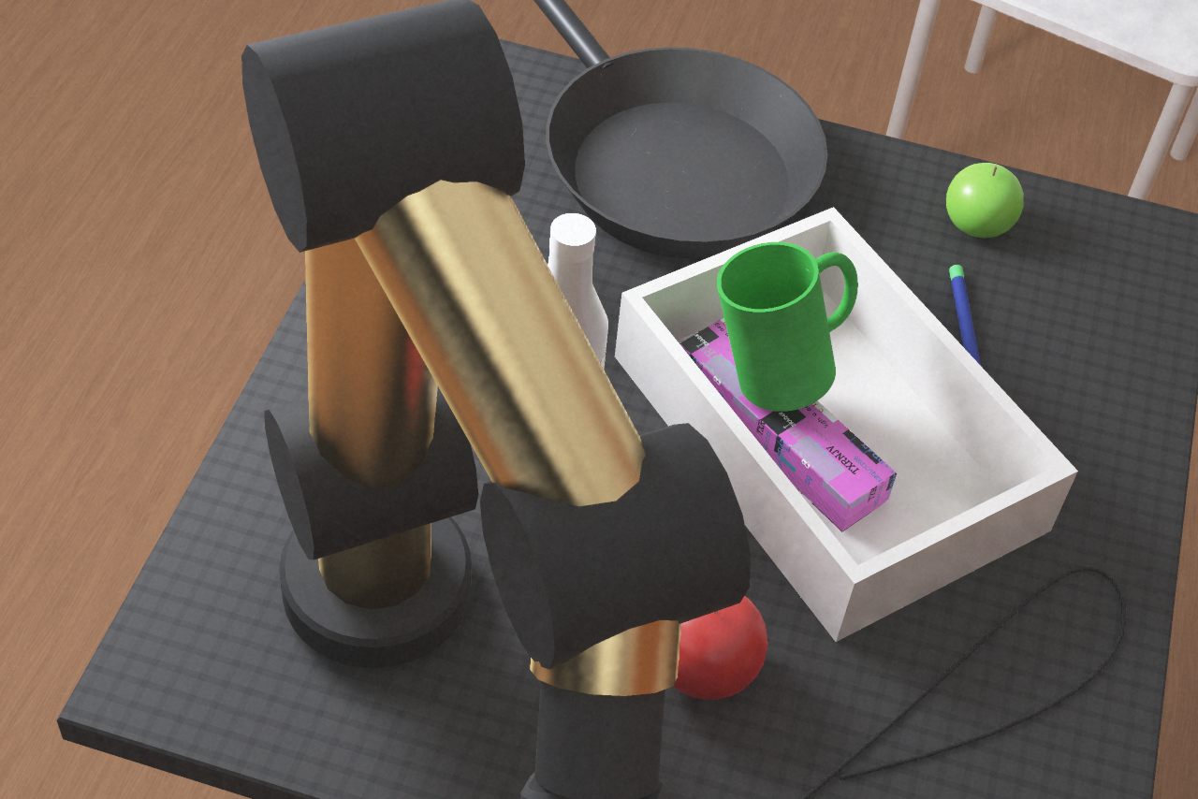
> how far away is the pen at pixel (x=964, y=312) from the camera in this shot
No need to be exact.
The pen at pixel (x=964, y=312) sits about 1.5 meters away.
> From where the camera sits, does the pan at pixel (x=680, y=144) lie nearer than the box at pixel (x=800, y=440)? (yes/no)
no
> For my depth test, please say which of the mug at pixel (x=785, y=335) and the surface at (x=772, y=221) is the farther object.
Probably the surface at (x=772, y=221).
